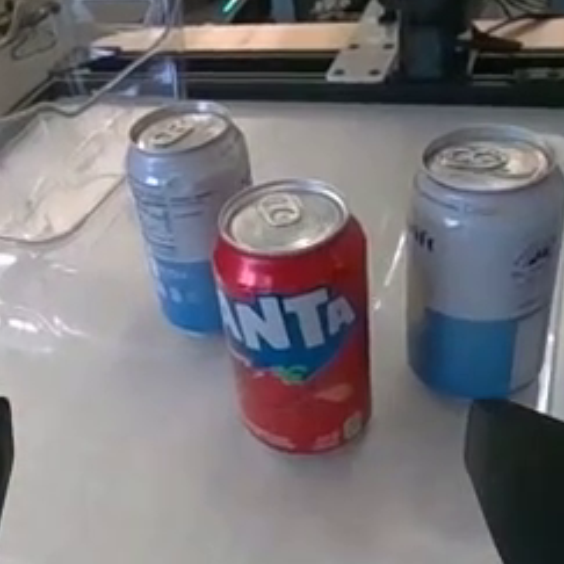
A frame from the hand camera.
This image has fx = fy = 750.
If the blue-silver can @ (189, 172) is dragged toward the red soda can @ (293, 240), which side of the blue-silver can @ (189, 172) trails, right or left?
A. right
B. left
B. left
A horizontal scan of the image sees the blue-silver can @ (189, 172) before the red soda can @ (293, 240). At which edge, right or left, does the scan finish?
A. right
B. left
A. right
